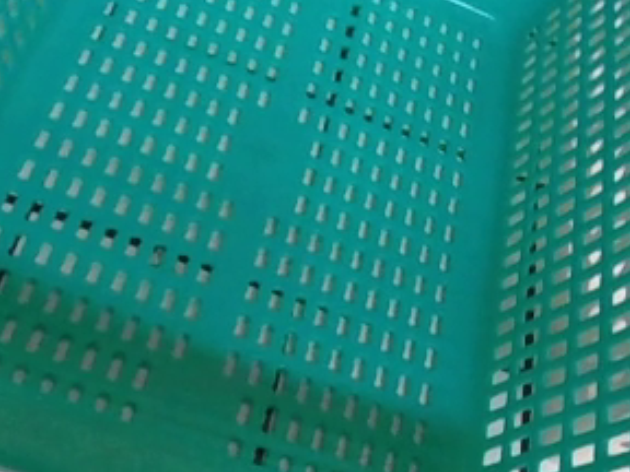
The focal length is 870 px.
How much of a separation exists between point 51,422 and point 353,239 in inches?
7.67

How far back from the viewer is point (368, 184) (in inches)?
14.10

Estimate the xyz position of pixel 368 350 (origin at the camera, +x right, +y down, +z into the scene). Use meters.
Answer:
(0.020, 0.042, 0.316)

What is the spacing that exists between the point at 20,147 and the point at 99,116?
3.4cm

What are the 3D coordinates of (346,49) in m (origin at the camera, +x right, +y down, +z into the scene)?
(0.014, -0.084, 0.397)

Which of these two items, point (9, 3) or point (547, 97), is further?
point (547, 97)

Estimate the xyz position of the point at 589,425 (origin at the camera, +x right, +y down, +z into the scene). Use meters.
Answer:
(0.084, 0.058, 0.261)

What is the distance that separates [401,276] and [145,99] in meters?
0.12

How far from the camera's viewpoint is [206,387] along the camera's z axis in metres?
0.29

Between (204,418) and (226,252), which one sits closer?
(204,418)

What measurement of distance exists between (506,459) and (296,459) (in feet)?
0.23

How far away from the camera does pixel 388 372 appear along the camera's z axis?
31.4cm

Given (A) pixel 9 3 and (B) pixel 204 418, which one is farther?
(A) pixel 9 3

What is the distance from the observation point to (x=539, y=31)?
16.41 inches

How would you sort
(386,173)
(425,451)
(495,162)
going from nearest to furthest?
(425,451), (386,173), (495,162)

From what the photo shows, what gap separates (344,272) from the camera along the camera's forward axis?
331 millimetres

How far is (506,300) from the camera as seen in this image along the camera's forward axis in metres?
0.33

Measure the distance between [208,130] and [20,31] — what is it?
7.8 centimetres

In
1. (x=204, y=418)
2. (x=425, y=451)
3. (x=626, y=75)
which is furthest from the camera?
(x=626, y=75)

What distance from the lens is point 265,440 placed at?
283 mm

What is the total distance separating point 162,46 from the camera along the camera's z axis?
14.17 inches

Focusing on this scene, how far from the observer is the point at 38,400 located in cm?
16.2

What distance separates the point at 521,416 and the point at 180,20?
21.3 centimetres
